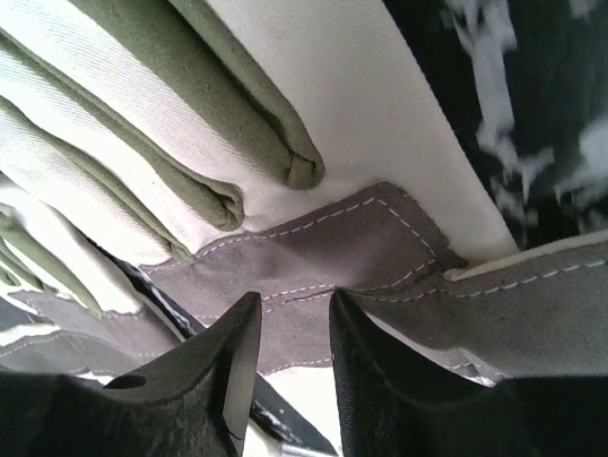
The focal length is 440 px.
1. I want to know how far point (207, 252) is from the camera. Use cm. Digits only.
14.6
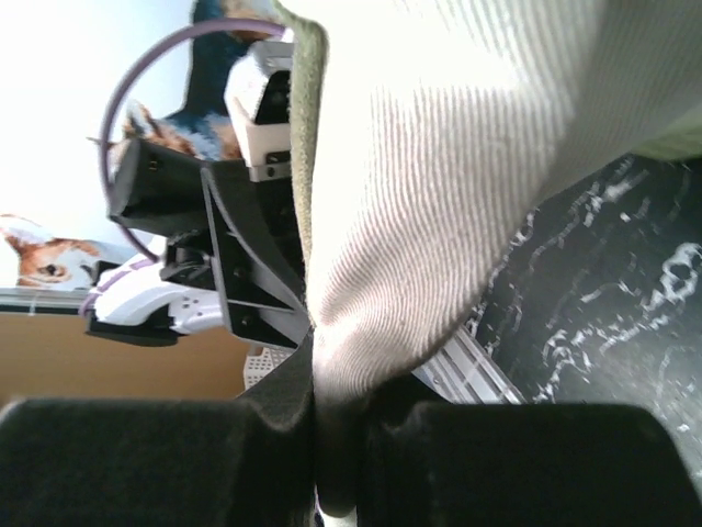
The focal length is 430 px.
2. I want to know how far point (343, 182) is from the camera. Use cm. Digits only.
7.2
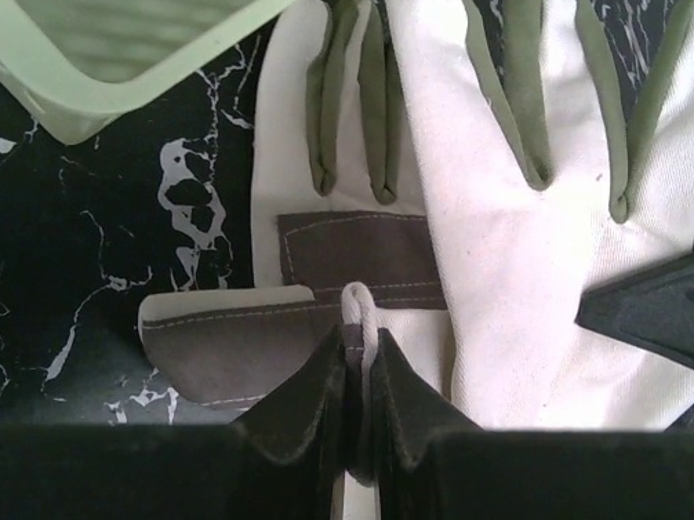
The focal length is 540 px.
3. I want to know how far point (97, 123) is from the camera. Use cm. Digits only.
18.3
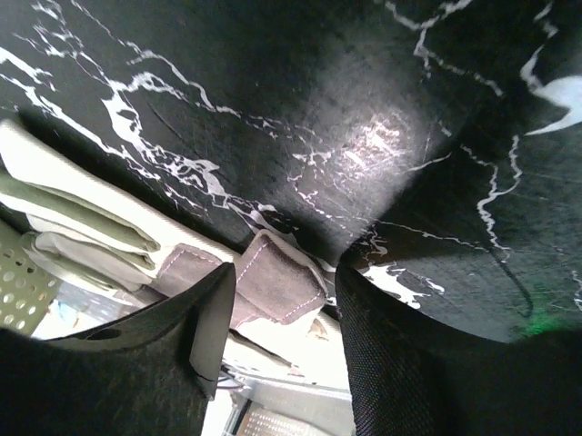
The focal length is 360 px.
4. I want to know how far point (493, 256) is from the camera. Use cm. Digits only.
10.7
